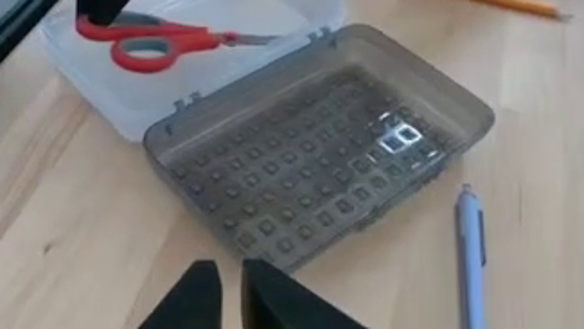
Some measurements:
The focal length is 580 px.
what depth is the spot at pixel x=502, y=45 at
about 0.541 meters
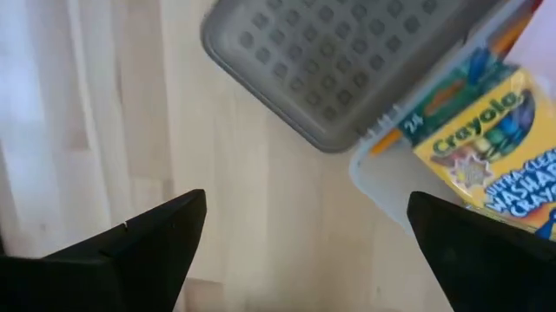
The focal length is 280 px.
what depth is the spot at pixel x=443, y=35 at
about 0.197 meters
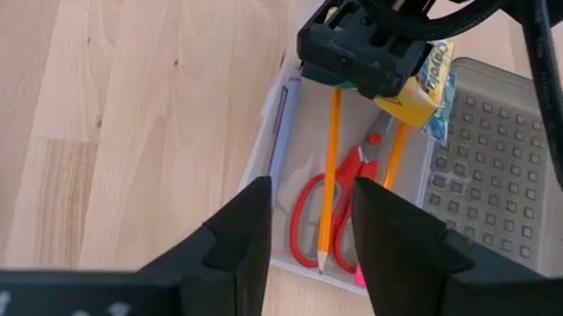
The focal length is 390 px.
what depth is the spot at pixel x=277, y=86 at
about 0.318 meters
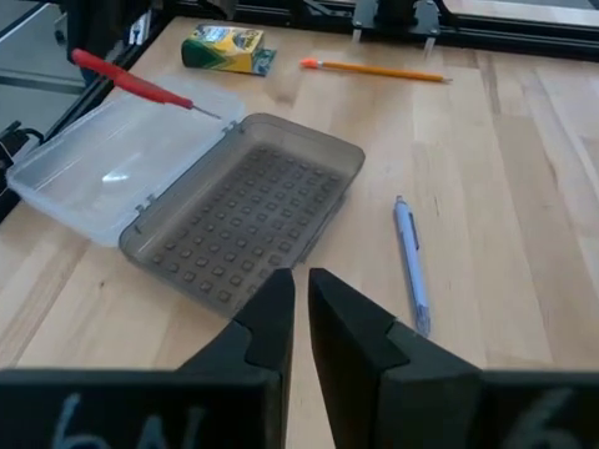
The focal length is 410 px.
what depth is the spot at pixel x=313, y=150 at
about 0.430 meters
